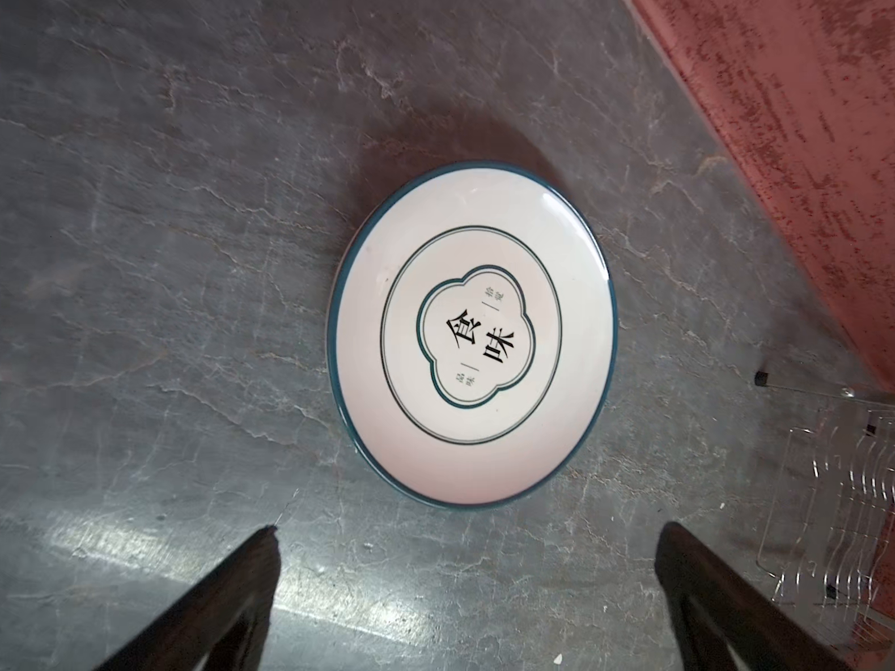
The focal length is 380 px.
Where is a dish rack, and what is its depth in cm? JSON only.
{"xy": [844, 459], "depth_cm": 55.5}
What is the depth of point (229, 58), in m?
0.20
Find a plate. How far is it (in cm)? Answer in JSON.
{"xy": [470, 334], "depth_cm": 25.7}
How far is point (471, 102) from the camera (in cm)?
26.6
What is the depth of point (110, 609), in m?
0.20
